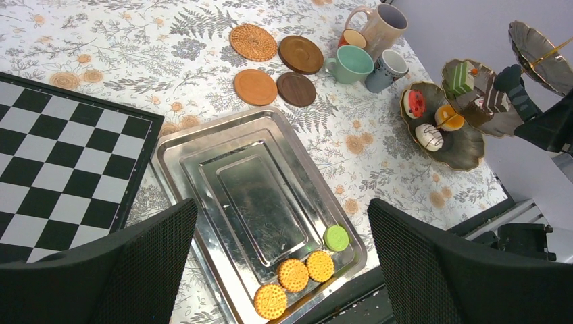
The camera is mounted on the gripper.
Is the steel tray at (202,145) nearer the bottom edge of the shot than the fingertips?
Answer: No.
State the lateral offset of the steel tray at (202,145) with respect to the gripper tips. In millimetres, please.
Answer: It's 145 mm left.
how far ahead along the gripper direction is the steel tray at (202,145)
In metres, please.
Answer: 0.263 m forward.
